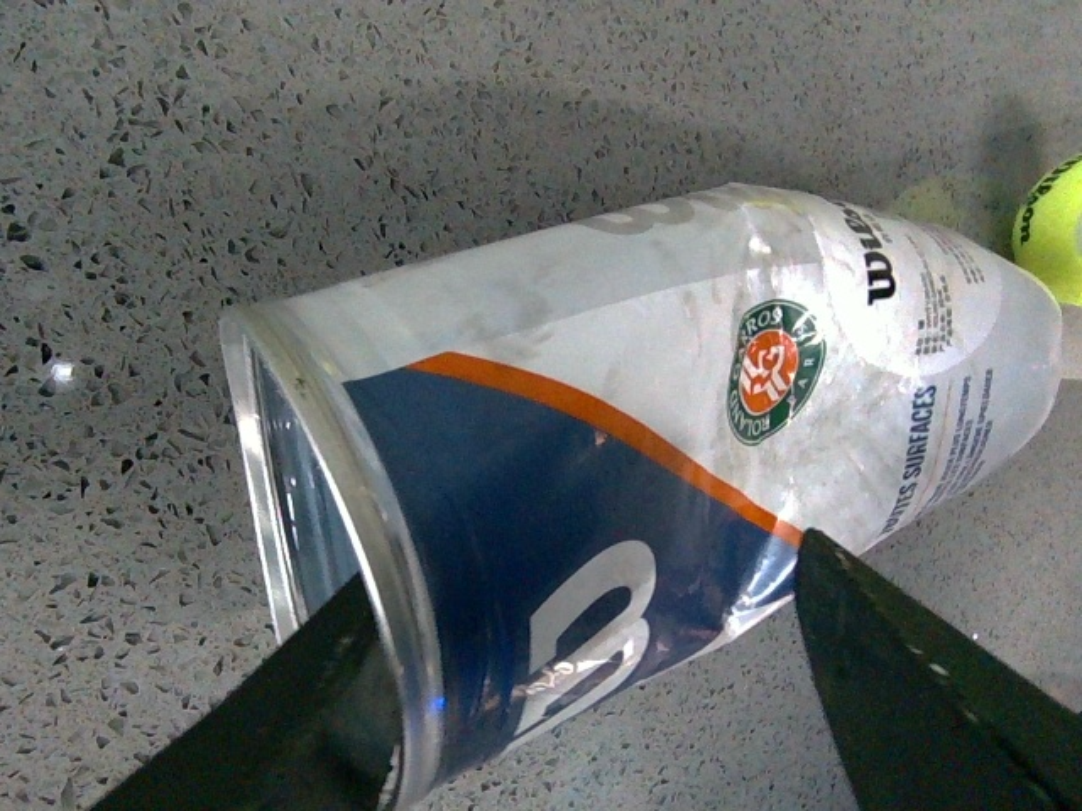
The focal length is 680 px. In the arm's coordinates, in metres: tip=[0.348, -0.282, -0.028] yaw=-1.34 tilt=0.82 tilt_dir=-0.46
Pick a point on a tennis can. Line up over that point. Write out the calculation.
Tennis can: pixel (643, 440)
Going straight down, the gripper lands at: (599, 557)
Offset right in the image ≈ 0.001 m
Offset up in the image ≈ 0.017 m
Image right, in the arm's axes = (cos(yaw), sin(yaw)) = (cos(-1.34), sin(-1.34)) = (0.229, -0.973)
Image up, in the arm's axes = (-sin(yaw), cos(yaw)) = (0.973, 0.229)
Move = offset right × image right + offset up × image up = 0.001 × (0.229, -0.973) + 0.017 × (0.973, 0.229) = (0.017, 0.003) m
Goal = tip + move = (0.348, -0.282) + (0.017, 0.003) = (0.365, -0.279) m
Distance to move = √(0.017² + 0.003²) = 0.017 m
Lined up before the move (within 0.02 m)? 0.017 < 0.02, so yes
